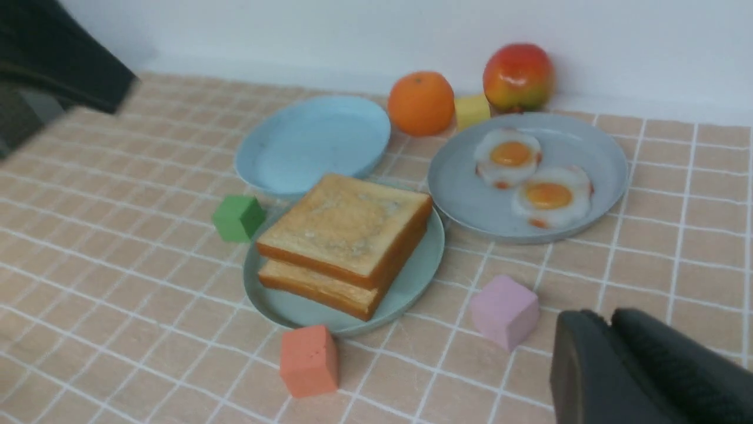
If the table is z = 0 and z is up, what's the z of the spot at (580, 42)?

2.5 inches

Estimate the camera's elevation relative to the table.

14.0 inches

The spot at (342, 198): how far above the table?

1.8 inches

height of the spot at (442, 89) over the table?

1.9 inches

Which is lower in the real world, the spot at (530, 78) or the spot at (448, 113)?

The spot at (448, 113)

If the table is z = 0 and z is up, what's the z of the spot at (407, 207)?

1.7 inches

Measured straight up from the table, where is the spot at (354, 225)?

1.8 inches

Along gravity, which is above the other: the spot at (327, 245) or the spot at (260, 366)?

The spot at (327, 245)

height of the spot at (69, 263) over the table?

0.0 inches

